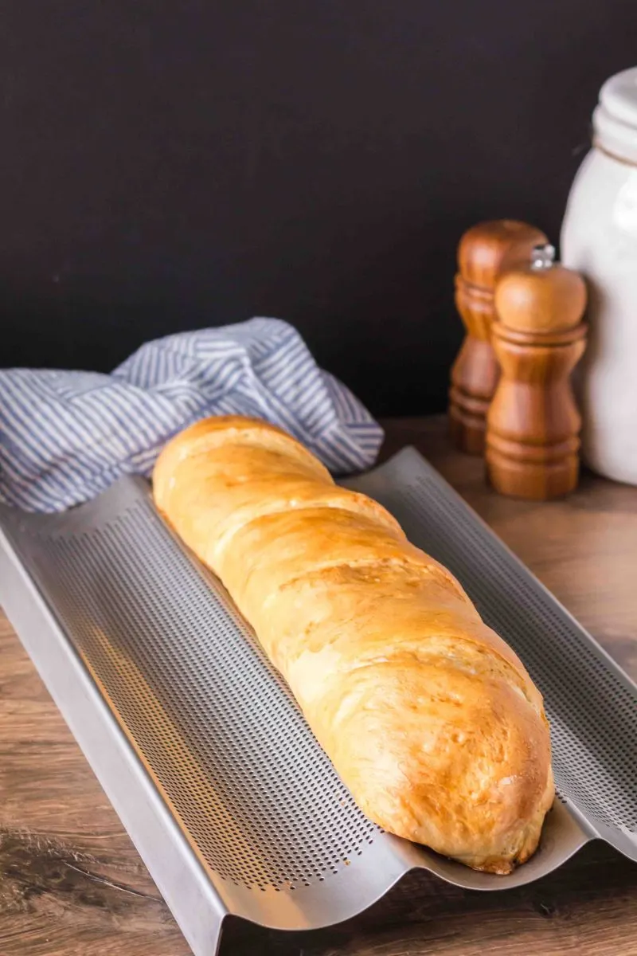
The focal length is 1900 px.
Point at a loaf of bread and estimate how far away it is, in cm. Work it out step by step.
Pixel: (367, 642)
Edge pixels: (195, 425), (531, 852)
Span in pixels = √((531 − 195)² + (852 − 425)²) = 543 px
Physical span ≈ 24.1 cm
Distance = focal length × physical span ÷ span in pixels = 1900 × 24.1 ÷ 543 = 84.3 cm
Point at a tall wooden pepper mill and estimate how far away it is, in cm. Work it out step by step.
Pixel: (537, 381)
Edge pixels: (529, 497), (545, 247)
Span in pixels = √((545 − 529)² + (497 − 247)²) = 251 px
Physical span ≈ 14.2 cm
Distance = focal length × physical span ÷ span in pixels = 1900 × 14.2 ÷ 251 = 107.5 cm
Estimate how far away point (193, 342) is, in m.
1.13
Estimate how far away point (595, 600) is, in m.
1.01
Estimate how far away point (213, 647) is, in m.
0.94
